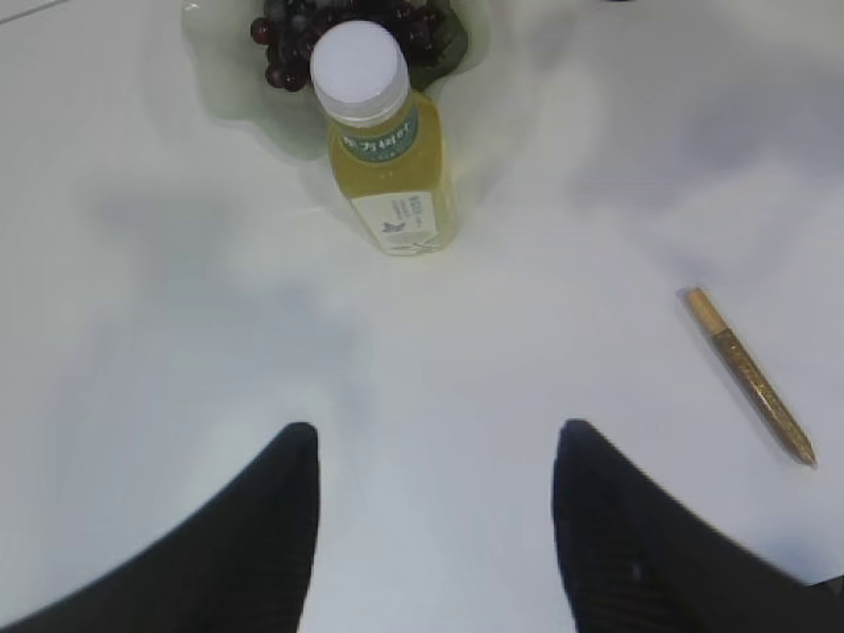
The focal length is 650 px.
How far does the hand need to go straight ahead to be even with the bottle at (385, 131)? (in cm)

20.2 cm

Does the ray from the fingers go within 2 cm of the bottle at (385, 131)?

No

